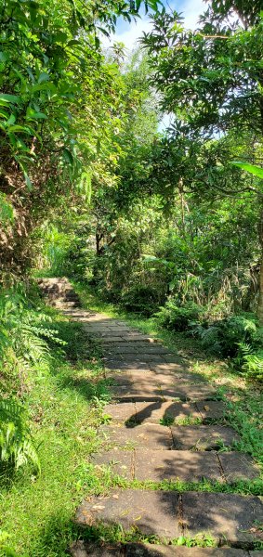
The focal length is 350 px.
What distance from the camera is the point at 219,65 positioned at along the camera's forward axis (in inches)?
152

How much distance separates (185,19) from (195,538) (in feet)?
16.4

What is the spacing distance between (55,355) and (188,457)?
224cm

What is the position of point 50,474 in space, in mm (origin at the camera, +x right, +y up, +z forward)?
(-509, -1238, 2211)

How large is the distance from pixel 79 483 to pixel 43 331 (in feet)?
3.84

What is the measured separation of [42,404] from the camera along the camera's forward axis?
9.59 ft

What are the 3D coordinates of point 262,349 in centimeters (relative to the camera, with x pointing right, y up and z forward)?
(160, -87, 430)

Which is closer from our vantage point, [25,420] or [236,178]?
[25,420]

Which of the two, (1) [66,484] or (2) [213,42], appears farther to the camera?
(2) [213,42]

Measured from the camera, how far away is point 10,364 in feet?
8.42

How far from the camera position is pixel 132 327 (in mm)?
6848

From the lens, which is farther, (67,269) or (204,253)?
(67,269)

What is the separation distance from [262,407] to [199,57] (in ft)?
12.7

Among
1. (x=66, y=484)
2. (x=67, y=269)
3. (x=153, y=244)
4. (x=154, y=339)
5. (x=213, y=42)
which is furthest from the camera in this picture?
(x=67, y=269)

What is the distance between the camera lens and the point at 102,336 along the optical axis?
19.1 ft

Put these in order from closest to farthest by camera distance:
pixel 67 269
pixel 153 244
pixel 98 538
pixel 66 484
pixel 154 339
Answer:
pixel 98 538
pixel 66 484
pixel 154 339
pixel 153 244
pixel 67 269

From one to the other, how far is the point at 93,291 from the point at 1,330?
27.2ft

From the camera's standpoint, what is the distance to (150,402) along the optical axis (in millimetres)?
3393

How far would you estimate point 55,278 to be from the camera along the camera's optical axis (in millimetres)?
10383

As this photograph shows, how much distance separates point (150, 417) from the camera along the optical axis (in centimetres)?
311

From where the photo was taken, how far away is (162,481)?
7.39 feet

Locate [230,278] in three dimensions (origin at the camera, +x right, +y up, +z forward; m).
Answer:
(1.61, -0.01, 5.68)

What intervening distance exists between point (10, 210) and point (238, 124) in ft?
11.8
